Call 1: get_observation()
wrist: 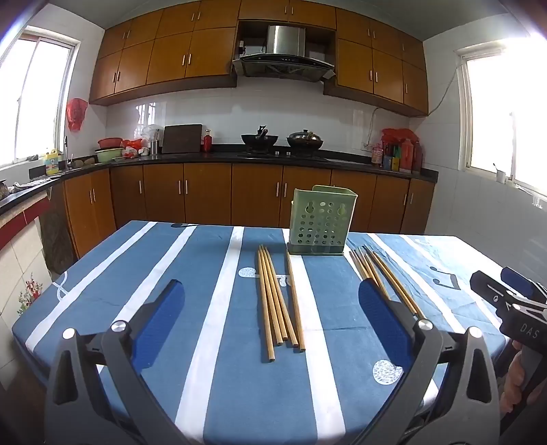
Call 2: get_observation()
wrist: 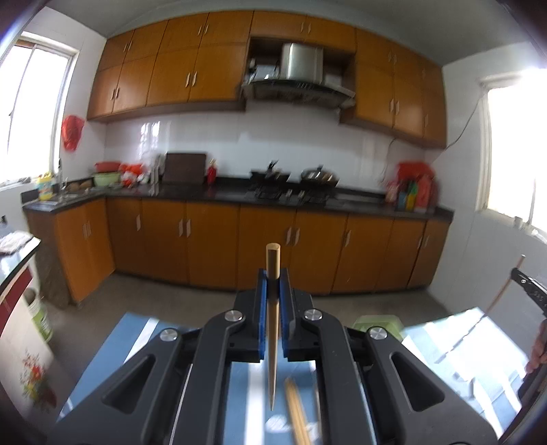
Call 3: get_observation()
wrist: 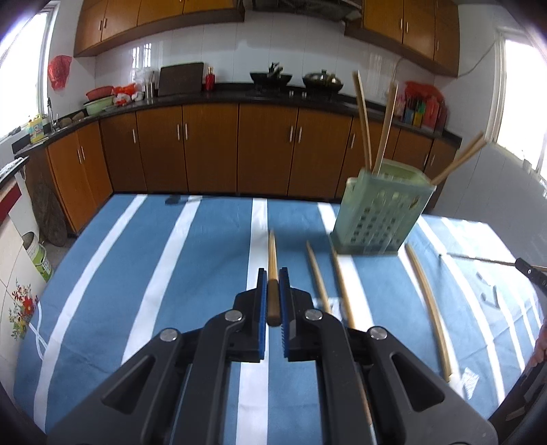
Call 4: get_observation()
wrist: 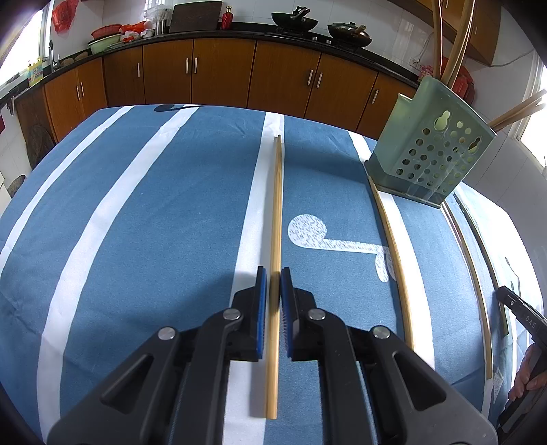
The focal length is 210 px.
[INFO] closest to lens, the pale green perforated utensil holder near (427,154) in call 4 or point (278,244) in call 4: Point (278,244) in call 4
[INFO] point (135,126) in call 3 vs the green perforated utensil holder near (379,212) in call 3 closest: The green perforated utensil holder near (379,212) in call 3
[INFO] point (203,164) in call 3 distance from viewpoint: 4.5 ft
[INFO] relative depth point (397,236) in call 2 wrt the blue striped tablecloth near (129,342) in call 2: 3.7 ft
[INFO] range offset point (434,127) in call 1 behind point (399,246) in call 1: 3.3 ft
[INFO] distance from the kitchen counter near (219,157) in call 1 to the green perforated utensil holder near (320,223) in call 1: 4.1 ft
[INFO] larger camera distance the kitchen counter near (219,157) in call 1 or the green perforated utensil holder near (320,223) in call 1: The kitchen counter
